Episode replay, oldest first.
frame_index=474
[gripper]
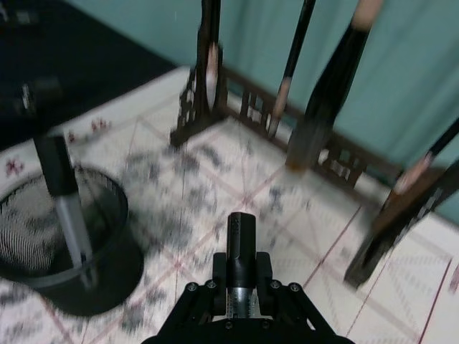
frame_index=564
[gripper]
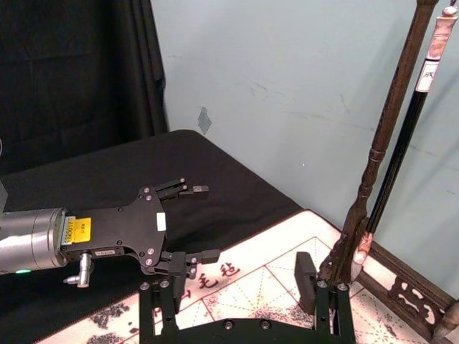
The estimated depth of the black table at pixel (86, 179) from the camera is 60 cm.
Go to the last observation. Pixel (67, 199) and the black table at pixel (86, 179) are 7 cm apart.
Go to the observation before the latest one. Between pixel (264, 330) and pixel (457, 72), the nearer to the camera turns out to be pixel (264, 330).
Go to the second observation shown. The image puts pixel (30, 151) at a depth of 79 cm.
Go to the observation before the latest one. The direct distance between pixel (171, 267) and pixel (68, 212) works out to 11 cm.
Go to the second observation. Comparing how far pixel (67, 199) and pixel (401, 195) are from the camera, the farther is pixel (67, 199).
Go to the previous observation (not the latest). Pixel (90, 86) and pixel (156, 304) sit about 34 cm from each other.
